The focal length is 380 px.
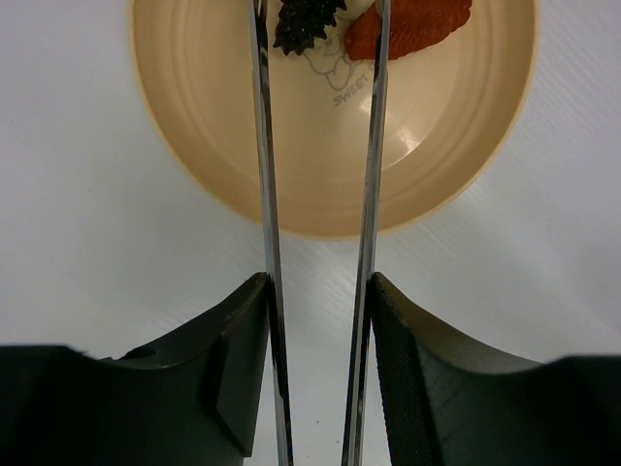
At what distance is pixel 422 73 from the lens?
208 millimetres

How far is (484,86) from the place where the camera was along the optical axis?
206 mm

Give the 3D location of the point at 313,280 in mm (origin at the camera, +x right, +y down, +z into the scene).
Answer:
(-1, 28, 232)

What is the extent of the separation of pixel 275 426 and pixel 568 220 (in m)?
0.228

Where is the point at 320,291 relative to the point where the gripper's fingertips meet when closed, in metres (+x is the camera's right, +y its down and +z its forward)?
(0.002, 0.016, 0.084)

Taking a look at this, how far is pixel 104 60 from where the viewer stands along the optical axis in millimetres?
205

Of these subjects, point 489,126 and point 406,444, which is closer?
point 406,444

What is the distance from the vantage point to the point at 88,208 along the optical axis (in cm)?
22.0

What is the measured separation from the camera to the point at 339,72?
0.207m

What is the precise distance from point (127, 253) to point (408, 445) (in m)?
0.197

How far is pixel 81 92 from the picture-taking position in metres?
0.208

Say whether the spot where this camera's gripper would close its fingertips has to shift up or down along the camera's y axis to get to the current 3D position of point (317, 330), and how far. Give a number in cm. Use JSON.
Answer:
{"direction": "down", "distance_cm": 4.2}

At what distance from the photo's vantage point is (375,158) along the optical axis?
216 millimetres

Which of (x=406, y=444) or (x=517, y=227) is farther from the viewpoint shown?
(x=517, y=227)

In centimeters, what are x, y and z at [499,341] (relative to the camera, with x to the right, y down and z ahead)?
(11.9, 6.9, 24.3)

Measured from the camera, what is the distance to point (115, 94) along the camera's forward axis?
20.9 centimetres

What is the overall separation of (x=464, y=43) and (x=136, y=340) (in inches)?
10.24

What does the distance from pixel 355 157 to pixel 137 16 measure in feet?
0.425

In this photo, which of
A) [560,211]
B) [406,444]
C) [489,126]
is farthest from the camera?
[560,211]

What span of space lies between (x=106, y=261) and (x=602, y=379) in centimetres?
24.5

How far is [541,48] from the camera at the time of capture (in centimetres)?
21.0

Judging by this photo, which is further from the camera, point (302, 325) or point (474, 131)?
point (302, 325)

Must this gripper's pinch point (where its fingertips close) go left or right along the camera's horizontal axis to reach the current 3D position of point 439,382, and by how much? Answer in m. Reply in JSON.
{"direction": "right", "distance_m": 0.019}

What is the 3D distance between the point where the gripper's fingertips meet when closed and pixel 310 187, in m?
0.082

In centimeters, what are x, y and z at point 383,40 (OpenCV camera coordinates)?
(3.5, -9.9, 19.3)

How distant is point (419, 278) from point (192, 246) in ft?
0.456

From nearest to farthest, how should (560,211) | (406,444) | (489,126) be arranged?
(406,444)
(489,126)
(560,211)
